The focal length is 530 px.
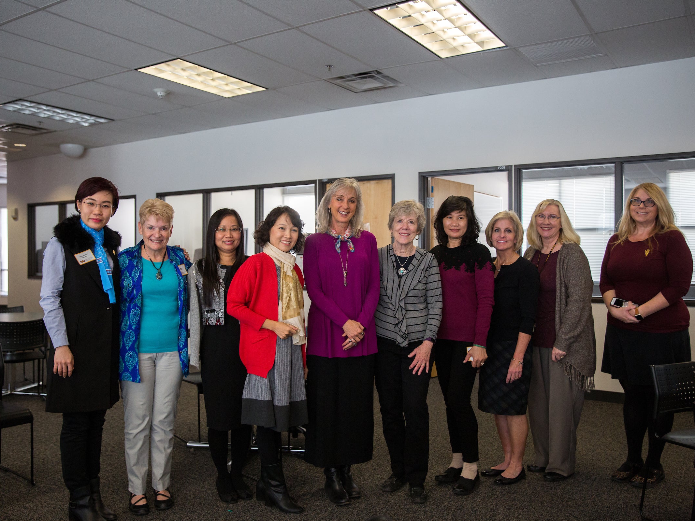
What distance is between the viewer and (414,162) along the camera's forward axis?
5877 millimetres

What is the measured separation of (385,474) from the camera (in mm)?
3161

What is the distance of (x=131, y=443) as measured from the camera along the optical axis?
260 centimetres

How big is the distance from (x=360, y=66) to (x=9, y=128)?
5.44 m

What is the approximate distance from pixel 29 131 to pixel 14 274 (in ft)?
11.6

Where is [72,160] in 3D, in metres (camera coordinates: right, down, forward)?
(-4.73, -1.72, 9.03)

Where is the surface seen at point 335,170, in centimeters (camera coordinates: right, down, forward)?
(-15, -110, 644)

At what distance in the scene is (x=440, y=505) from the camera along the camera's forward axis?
2.74 m

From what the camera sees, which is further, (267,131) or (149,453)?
(267,131)

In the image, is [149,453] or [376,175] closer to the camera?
[149,453]

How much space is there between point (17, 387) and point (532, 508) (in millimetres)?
4971

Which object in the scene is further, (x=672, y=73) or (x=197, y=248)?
(x=197, y=248)

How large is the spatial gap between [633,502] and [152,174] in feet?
24.4

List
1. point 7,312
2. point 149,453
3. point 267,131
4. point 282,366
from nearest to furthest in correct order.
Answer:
1. point 282,366
2. point 149,453
3. point 7,312
4. point 267,131

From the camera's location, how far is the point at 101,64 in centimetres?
482

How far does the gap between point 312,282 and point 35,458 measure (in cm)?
233

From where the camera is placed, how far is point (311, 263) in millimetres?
2675

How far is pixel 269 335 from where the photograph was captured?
2587 millimetres

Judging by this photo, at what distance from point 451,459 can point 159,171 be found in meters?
6.40

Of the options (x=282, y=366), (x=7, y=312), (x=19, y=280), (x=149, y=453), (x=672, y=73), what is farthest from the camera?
(x=19, y=280)

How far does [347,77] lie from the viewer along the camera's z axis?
5.17 metres

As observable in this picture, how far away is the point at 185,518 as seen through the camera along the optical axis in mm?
2597

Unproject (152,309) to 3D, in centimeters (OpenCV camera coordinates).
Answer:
(-96, 24, 260)
